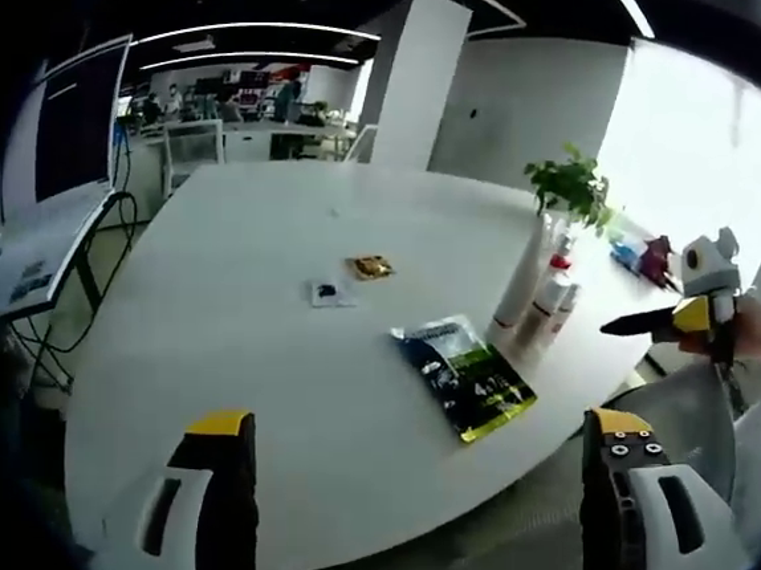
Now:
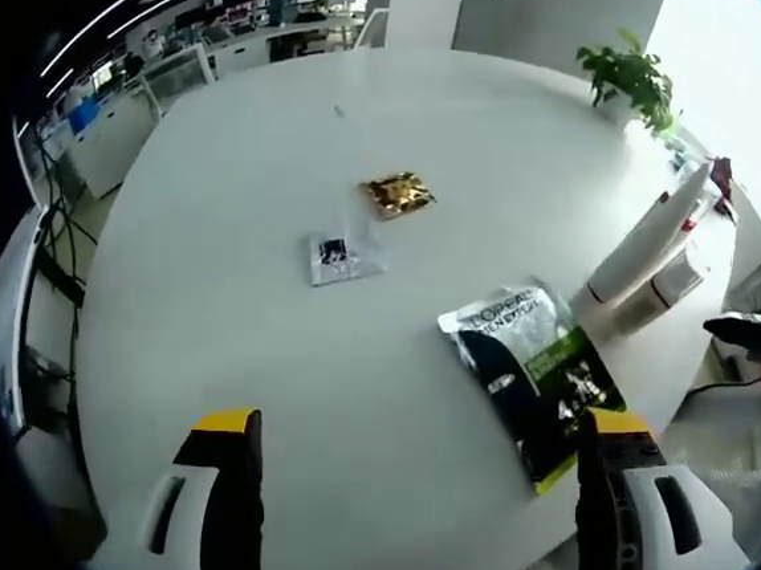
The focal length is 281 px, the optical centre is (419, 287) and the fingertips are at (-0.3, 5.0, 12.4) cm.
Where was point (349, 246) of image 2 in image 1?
[338, 289]
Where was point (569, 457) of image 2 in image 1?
[488, 422]
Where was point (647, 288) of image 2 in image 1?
[532, 307]
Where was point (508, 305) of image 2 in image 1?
[439, 328]
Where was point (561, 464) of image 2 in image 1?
[482, 426]
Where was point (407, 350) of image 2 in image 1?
[368, 350]
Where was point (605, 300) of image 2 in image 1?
[508, 325]
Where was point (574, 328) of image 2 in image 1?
[486, 343]
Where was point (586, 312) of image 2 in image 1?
[495, 334]
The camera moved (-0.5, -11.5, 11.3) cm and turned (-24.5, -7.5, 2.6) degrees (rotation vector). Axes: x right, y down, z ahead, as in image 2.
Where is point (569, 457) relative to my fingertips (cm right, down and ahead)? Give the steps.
Same point in image 1: (488, 422)
Lens distortion: too large to triangulate
Depth by eye ≈ 16.5 cm
Right of the camera ≈ 11.6 cm
Down from the camera ≈ 13.2 cm
From the fingertips = (right, down, depth) - fingertips = (11.6, 13.2, 16.5) - (-0.3, 5.0, 12.4) = (11.9, 8.2, 4.1) cm
Is that point where the fingertips would close? no
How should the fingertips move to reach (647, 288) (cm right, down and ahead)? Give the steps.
Same point in image 1: (532, 307)
Lens distortion: large, but it has little effect on this depth
Corrected for the turn = (532, 307) rotated by (24.5, 7.5, -2.6) degrees = (586, 172)
Parallax in y = 172 - 288 = -116 px
Pixels from centre = 172 - 287 = -115 px
Depth = (focal length · move down - pixels from centre · move ahead) / parallax = (281 · (-11.5) - (-115) · 11.3) / (-116) = (-3231.5 - (-1299.5)) / (-116) = -1932 / (-116) = 16.7 cm
Right of the camera ≈ 17.9 cm
Down from the camera ≈ 0.1 cm
From the fingertips = (right, down, depth) - fingertips = (17.9, 0.1, 16.7) - (-0.3, 5.0, 12.4) = (18.2, -4.9, 4.3) cm
Is that point where the fingertips would close? no
